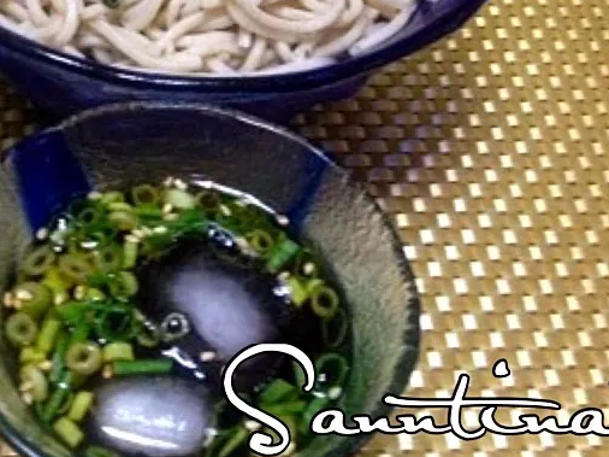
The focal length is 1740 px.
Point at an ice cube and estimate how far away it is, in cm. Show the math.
Location: (217, 300)
Edge pixels: (149, 271), (281, 329)
Size in the image = √((281 - 149)² + (329 - 271)²) = 144 px
Real size ≈ 3.3 cm
Distance from the camera = focal length · real size / size in the image = 1740 · 3.3 / 144 = 39.9 cm
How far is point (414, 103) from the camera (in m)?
0.50
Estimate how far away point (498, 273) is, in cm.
45.8
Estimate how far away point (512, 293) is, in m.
0.45
